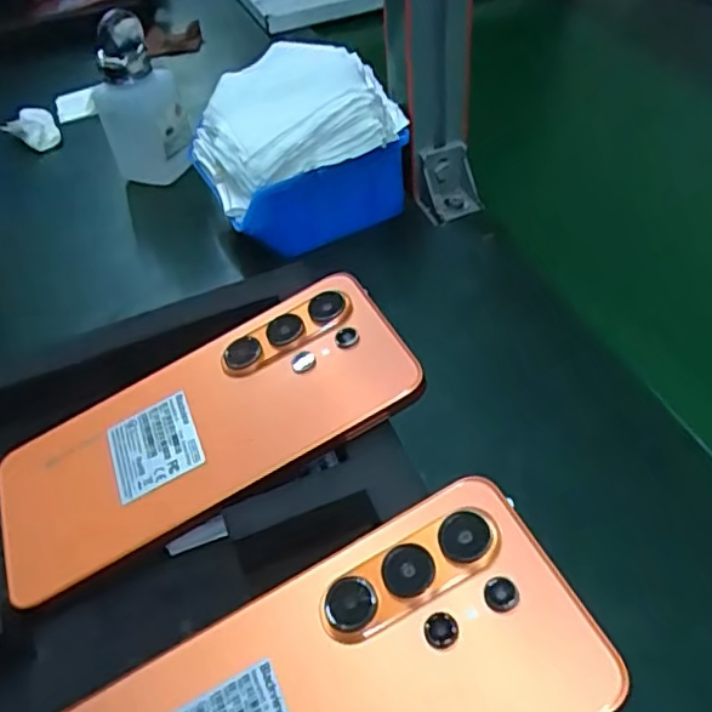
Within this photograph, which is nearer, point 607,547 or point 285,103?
point 607,547

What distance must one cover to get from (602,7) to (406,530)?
36.91 inches

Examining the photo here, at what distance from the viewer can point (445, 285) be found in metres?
0.470

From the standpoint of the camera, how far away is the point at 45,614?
0.807 ft

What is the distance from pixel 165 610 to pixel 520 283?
0.296 meters

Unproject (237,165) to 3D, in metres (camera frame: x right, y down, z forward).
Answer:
(-0.076, -0.121, 0.444)

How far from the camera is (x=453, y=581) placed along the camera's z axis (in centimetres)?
20.7

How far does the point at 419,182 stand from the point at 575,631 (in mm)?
377

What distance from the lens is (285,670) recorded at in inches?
8.09

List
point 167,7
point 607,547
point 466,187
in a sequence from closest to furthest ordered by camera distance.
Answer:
point 607,547, point 466,187, point 167,7

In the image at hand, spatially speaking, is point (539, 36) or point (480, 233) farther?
point (539, 36)

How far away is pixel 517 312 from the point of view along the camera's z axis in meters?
0.434

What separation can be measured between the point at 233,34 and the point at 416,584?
74.8cm

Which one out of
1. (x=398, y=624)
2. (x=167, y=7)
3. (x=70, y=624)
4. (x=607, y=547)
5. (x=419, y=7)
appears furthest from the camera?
(x=167, y=7)

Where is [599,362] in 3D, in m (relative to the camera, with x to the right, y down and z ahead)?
(0.143, 0.003, 0.414)

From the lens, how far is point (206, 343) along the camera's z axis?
0.971ft

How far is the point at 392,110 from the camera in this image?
1.567ft

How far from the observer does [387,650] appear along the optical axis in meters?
0.200

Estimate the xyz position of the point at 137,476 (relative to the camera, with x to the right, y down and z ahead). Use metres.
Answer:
(-0.083, 0.045, 0.264)

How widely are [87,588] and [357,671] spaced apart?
0.108m

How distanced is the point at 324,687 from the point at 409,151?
383mm

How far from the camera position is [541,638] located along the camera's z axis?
0.627 ft

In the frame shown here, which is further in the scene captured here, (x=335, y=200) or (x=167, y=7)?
(x=167, y=7)
